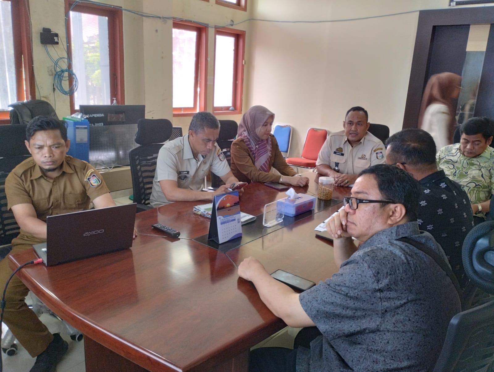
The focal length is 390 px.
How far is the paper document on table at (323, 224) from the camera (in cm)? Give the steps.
Edge pixels: (314, 230), (344, 206)
Physical span across the line of sight ≈ 19.4 cm
Span in pixels = √((344 - 314)² + (230 - 206)²) = 38 px
Distance = focal length · physical span / span in pixels = 390 · 19.4 / 38 = 199.1 cm
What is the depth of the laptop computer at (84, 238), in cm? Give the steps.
Edge pixels: (33, 246), (134, 230)
Physical span across the line of sight ≈ 37.7 cm
Span in pixels = √((134 - 33)² + (246 - 230)²) = 102 px
Distance = focal length · physical span / span in pixels = 390 · 37.7 / 102 = 144.1 cm
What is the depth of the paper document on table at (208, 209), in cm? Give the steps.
Edge pixels: (193, 206), (252, 221)
Physical span across the line of sight ≈ 32.2 cm
Span in pixels = √((252 - 193)² + (221 - 206)²) = 61 px
Distance = focal length · physical span / span in pixels = 390 · 32.2 / 61 = 205.9 cm
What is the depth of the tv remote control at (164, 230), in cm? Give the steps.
Edge pixels: (152, 224), (179, 237)
Physical span across the line of sight ≈ 13.5 cm
Span in pixels = √((179 - 152)² + (237 - 224)²) = 30 px
Distance = focal length · physical span / span in pixels = 390 · 13.5 / 30 = 175.5 cm
